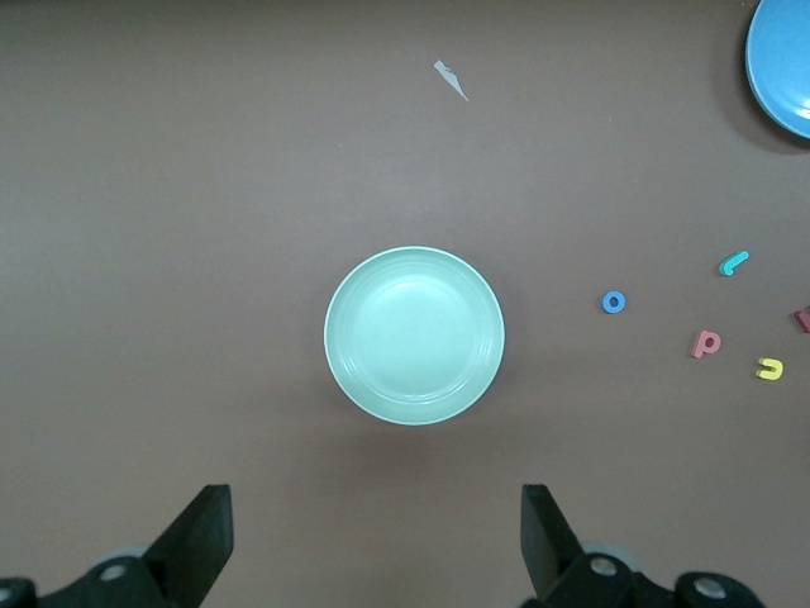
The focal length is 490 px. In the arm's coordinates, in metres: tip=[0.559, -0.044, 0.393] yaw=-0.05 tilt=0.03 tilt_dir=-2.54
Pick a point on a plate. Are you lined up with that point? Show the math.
Plate: at (414, 319)
Spot straight below the gripper: (409, 326)
Offset right in the image ≈ 0.006 m
Offset up in the image ≈ 0.008 m
Image right, in the arm's axes = (cos(yaw), sin(yaw)) = (cos(-0.05), sin(-0.05)) = (0.999, -0.050)
Image up, in the arm's axes = (-sin(yaw), cos(yaw)) = (0.050, 0.999)
Move = offset right × image right + offset up × image up = 0.006 × (0.999, -0.050) + 0.008 × (0.050, 0.999) = (0.006, 0.008) m
Goal = tip + move = (0.559, -0.044) + (0.006, 0.008) = (0.565, -0.036) m
Length of the move = √(0.006² + 0.008²) = 0.010 m
Lined up (within 0.02 m)? 0.010 < 0.02, so yes
